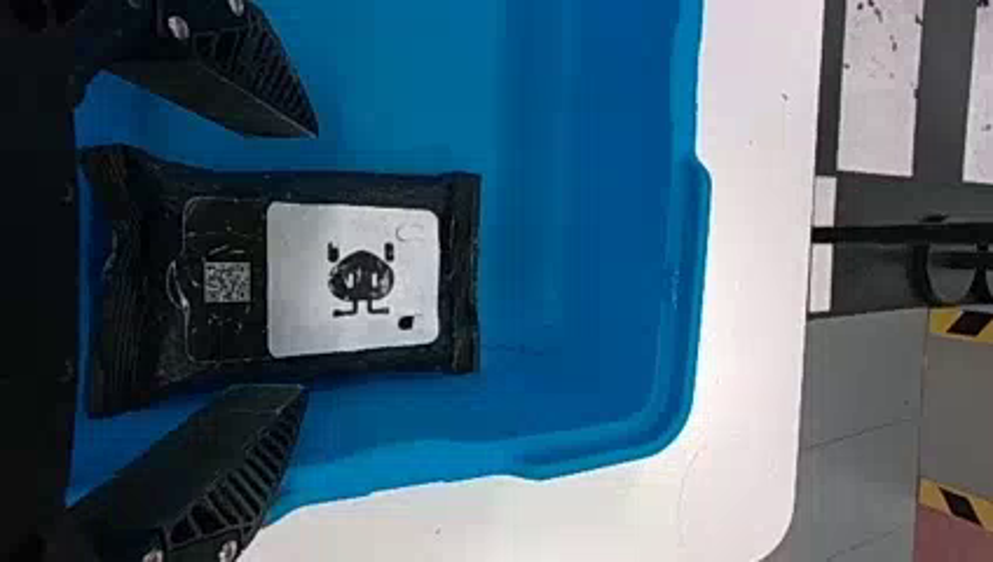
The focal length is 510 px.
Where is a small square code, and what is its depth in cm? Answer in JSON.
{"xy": [226, 282], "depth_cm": 17.2}
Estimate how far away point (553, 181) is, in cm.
25.7
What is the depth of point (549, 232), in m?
0.260
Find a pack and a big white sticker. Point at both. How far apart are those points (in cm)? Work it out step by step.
Pack: at (165, 282), depth ~ 16.7 cm
Big white sticker: at (300, 317), depth ~ 18.4 cm
Offset in the image plane ~ 4.1 cm
Depth offset = 18.4 - 16.7 = 1.7 cm
Total distance = sqrt(offset in the image plane**2 + depth offset**2) = sqrt(4.1**2 + 1.7**2) = 4.4 cm
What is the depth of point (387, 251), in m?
0.198
